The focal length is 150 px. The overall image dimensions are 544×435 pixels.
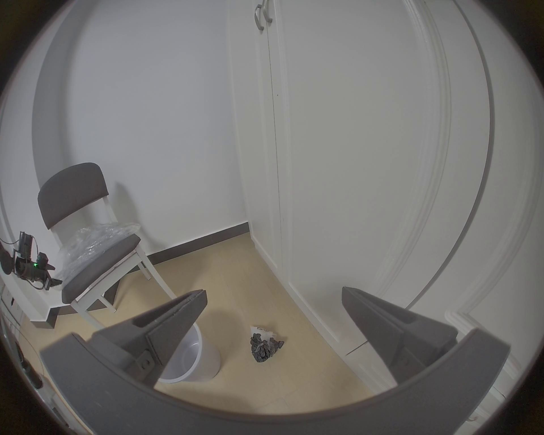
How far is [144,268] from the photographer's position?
2.497 ft

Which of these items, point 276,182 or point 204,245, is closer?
point 276,182

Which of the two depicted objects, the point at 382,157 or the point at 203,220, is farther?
the point at 203,220

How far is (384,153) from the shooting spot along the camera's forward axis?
0.149m

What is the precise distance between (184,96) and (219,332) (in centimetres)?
119.3

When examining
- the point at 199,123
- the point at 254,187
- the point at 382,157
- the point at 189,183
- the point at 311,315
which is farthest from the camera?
the point at 189,183

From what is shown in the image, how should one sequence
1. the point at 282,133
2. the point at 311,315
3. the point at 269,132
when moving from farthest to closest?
1. the point at 311,315
2. the point at 269,132
3. the point at 282,133

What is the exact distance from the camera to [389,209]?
0.167 metres

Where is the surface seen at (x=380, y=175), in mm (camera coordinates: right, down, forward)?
(145, -57, 166)

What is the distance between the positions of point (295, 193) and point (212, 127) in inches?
28.70

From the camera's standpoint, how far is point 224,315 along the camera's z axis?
0.595 meters

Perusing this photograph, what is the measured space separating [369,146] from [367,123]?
32mm

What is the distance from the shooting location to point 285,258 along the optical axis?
544 millimetres

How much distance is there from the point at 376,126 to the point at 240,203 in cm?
97.0

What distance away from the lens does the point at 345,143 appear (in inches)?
7.76

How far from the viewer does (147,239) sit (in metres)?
0.793

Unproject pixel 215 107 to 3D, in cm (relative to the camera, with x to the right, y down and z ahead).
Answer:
(-32.9, -63.7, 69.4)

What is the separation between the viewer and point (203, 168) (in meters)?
0.823

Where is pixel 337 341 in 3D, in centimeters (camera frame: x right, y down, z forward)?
(21.0, 39.9, 36.2)

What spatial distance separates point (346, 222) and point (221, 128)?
871mm

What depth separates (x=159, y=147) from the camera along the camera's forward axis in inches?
25.34

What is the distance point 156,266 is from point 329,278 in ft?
3.713
